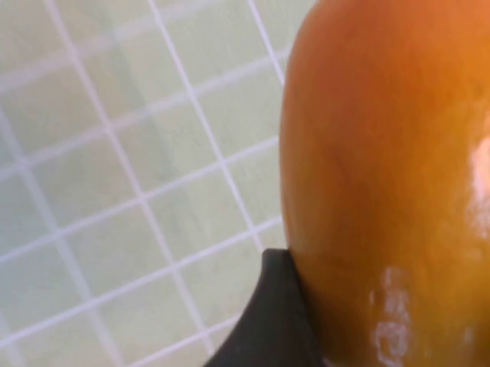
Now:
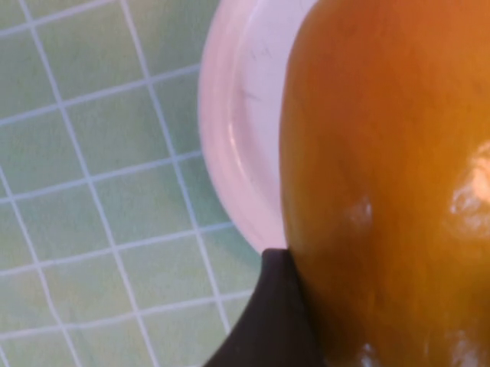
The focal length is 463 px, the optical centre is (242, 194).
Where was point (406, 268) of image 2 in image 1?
moved
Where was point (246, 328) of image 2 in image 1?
on the gripper
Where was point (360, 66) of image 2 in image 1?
moved
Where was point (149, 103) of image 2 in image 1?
out of view
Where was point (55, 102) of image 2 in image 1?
out of view
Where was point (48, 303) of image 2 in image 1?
out of view
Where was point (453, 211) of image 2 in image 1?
moved
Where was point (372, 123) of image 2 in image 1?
moved
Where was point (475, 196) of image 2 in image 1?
moved
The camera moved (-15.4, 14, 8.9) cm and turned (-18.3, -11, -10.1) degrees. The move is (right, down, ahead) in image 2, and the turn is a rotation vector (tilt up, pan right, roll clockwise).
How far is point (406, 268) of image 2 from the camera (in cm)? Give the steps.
Same point in image 1: it moved, so can't triangulate
Depth: about 8.2 cm
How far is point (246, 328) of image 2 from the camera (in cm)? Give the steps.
Same point in image 1: it moves with the camera, so can't triangulate
Depth: about 7.7 cm
